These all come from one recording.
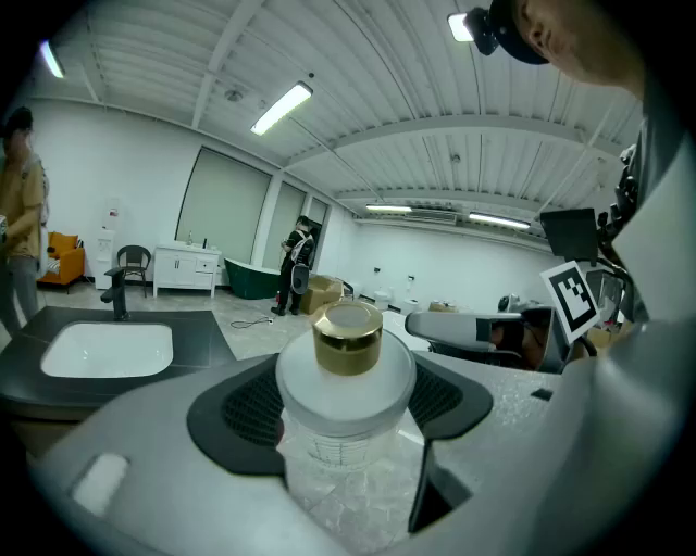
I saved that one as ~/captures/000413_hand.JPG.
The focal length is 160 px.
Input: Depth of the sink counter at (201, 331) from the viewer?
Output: ~0.48 m
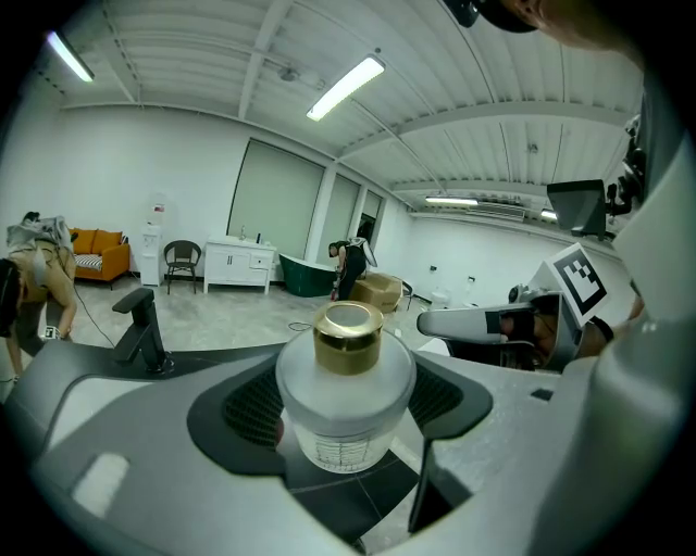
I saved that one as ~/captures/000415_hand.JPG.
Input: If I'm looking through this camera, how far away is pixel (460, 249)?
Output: ~4.02 m
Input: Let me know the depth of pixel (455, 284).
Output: ~4.10 m
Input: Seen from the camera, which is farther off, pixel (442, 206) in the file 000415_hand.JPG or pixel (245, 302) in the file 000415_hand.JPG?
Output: Pixel (442, 206) in the file 000415_hand.JPG
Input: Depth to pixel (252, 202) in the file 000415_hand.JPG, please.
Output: ~2.54 m
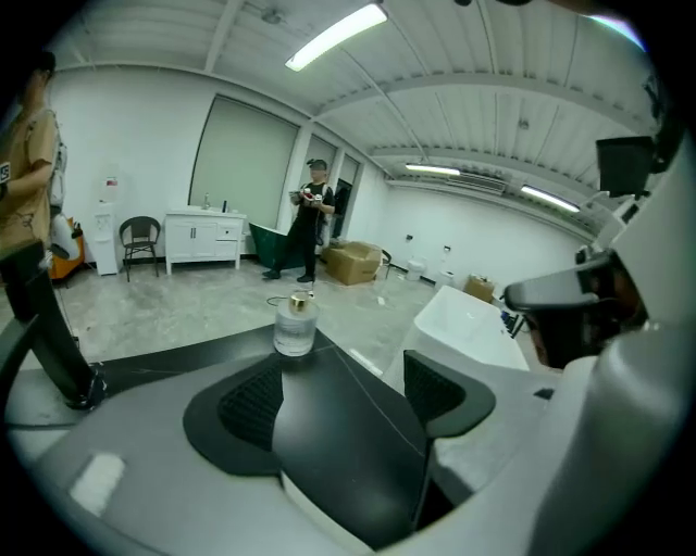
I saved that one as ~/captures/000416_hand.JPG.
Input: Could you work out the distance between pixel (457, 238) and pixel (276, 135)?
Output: ~4.75 m
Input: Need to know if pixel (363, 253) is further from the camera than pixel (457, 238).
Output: No
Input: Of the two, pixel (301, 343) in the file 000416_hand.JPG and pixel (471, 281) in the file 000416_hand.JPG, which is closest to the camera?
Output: Pixel (301, 343) in the file 000416_hand.JPG
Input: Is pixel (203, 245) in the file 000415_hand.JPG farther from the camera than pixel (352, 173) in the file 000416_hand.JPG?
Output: No
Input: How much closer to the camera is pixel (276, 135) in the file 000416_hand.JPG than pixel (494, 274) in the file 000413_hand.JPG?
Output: 1.17 m
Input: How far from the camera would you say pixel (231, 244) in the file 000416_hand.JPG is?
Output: ~1.98 m
